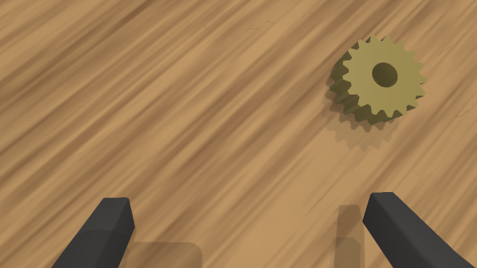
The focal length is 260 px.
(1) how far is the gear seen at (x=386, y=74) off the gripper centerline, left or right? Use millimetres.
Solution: Approximately 64 mm right.
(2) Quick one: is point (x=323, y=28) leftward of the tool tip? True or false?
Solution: False
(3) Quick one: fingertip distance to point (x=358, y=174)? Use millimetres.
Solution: About 53 mm from point (x=358, y=174).
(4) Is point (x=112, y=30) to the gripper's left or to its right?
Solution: Hmm, left.
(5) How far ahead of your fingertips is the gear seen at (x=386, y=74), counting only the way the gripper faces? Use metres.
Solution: Looks like 0.040 m.
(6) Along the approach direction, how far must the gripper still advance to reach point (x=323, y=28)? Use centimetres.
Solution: Around 6.2 cm forward.
